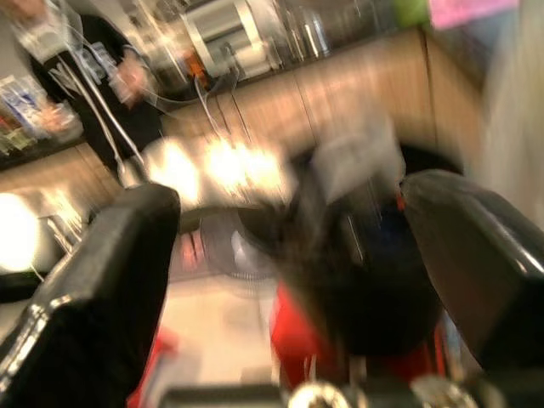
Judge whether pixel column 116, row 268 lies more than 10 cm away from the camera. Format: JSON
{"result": false}
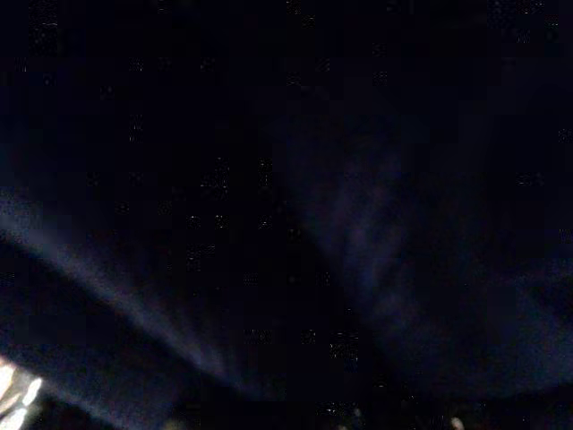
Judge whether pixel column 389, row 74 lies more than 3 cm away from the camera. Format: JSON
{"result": true}
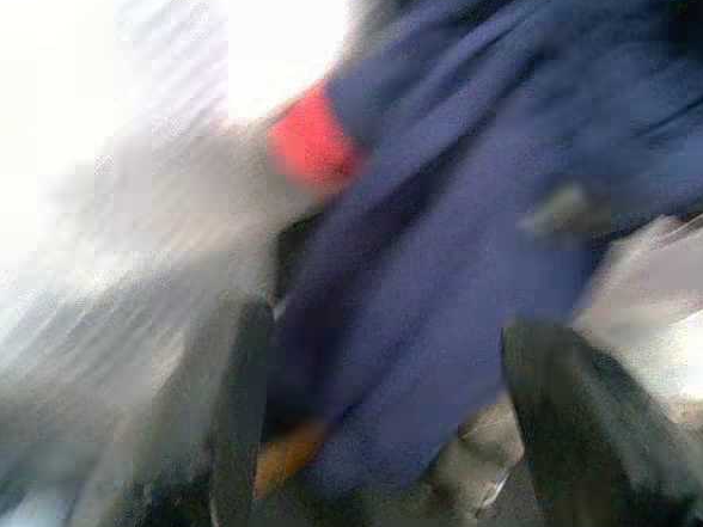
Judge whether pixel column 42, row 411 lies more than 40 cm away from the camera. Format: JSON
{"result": false}
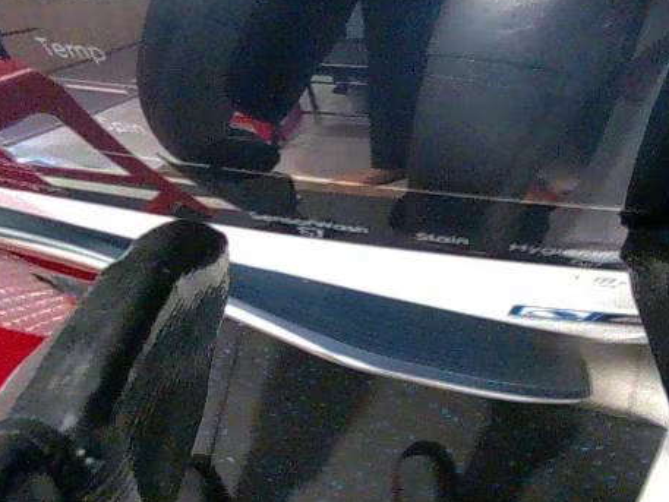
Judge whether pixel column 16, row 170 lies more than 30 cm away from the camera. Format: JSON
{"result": false}
